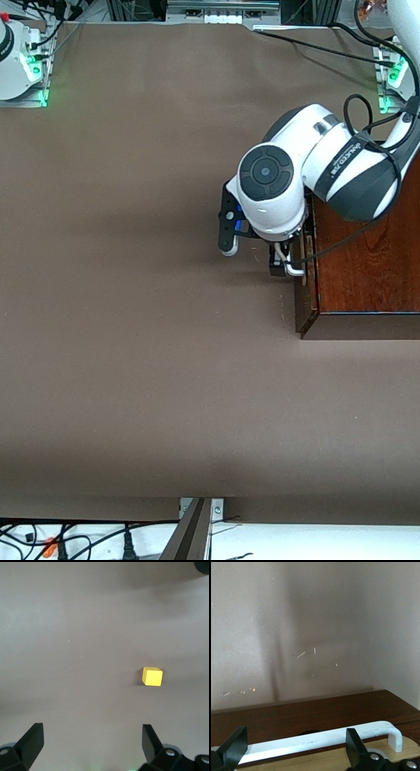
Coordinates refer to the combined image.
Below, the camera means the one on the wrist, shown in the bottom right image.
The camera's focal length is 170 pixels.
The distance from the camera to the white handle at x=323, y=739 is 0.154 m.
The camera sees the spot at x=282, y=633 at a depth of 0.273 m.
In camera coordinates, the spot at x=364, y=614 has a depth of 0.293 m.
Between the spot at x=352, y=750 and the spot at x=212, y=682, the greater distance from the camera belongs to the spot at x=212, y=682.
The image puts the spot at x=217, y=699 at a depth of 0.278 m.
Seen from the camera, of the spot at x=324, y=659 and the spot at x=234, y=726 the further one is the spot at x=324, y=659.
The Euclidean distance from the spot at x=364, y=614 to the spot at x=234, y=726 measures 0.275 m.
